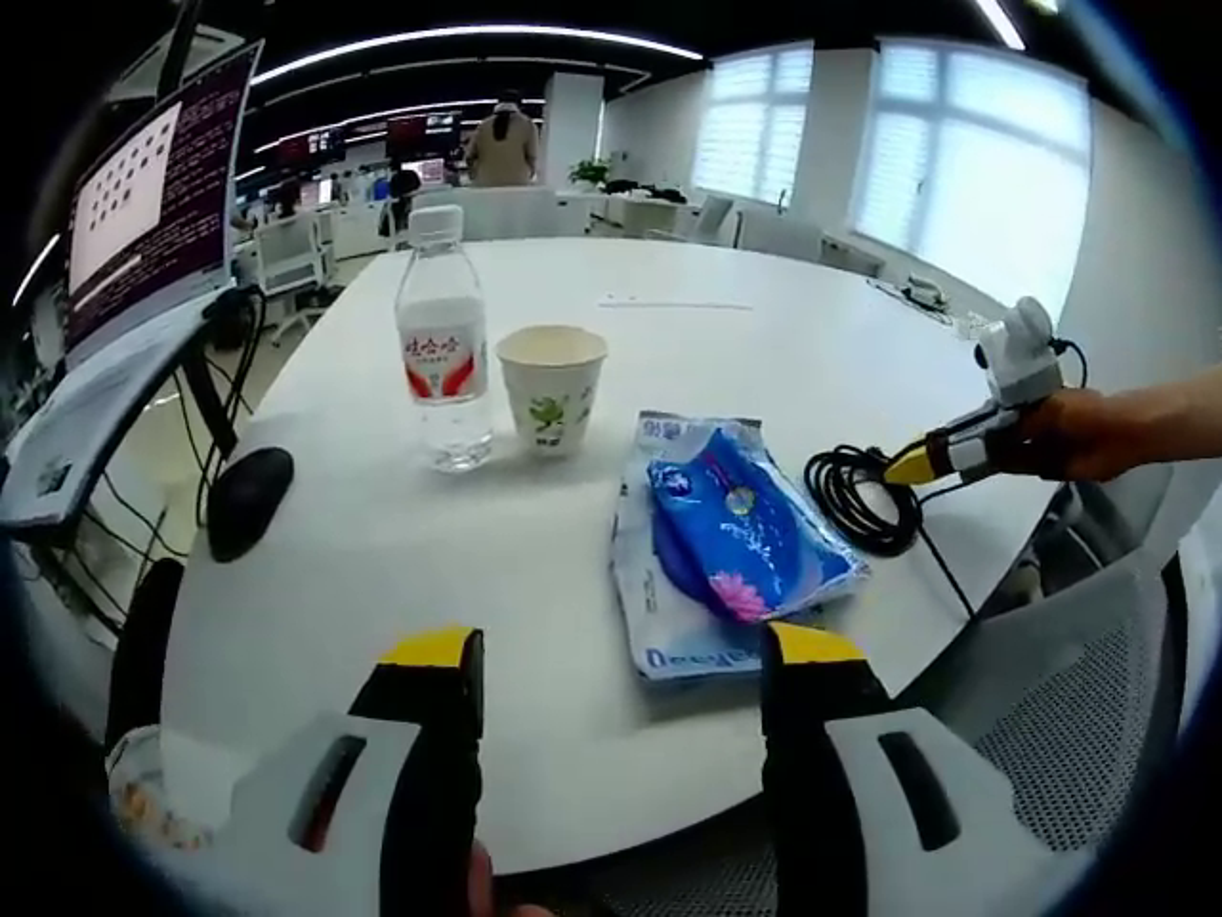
Q1. Quick check: width of the white paper cup? Measure in cm. Just the number.
A1. 5.6

Q2. Okay, and how long is the white paper cup? Measure in cm. Just the number.
A2. 9.4

Q3. The white paper cup — depth? Measure in cm. Just the number.
A3. 24.3

